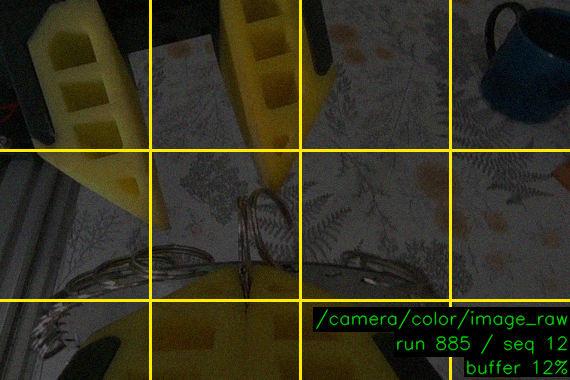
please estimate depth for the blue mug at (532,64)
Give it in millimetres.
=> About 373mm.
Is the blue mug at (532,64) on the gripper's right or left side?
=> Right.
